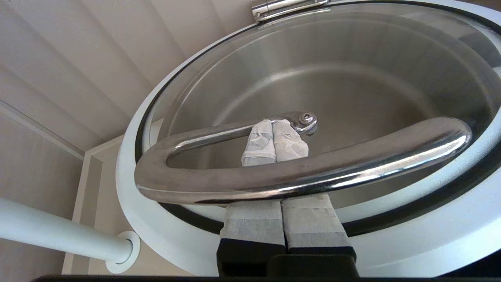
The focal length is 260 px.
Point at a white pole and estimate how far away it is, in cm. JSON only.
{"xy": [30, 226], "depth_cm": 24.9}
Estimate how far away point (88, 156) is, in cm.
49.2
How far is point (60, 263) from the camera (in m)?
0.375
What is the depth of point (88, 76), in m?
0.417
